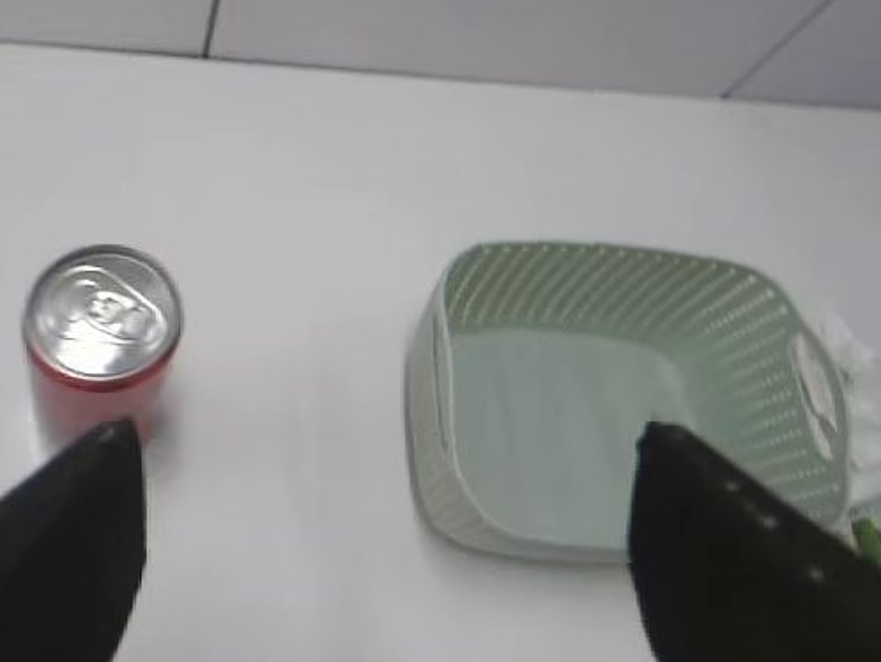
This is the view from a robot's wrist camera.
Query: If I wanted my jaws lined up with the basket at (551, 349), how far would I slide sideways, in mm?
Result: 108 mm to the right
Query: How far past the fingertips, in the pointing direction, is the basket, in mm?
Result: 391 mm
